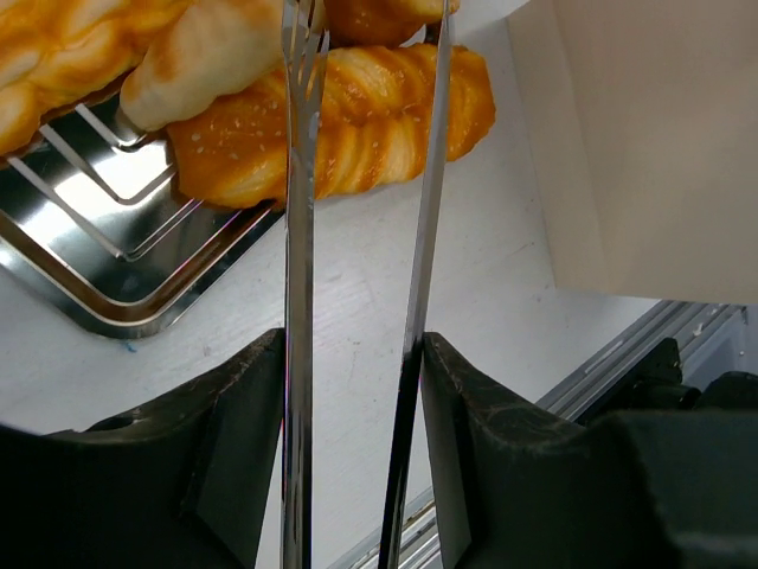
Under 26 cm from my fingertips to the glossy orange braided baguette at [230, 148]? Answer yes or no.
Yes
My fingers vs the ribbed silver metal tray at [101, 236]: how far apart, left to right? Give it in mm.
151 mm to the left, approximately.
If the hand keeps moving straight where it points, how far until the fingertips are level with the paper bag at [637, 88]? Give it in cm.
23.1 cm or so.
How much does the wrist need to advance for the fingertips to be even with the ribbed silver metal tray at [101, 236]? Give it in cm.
About 11.0 cm along the axis.
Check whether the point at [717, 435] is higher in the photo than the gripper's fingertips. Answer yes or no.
No.
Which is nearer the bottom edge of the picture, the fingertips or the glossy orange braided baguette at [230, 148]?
The fingertips are nearer the bottom of the picture than the glossy orange braided baguette at [230, 148].
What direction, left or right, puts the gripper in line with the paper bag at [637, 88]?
I'd say right.
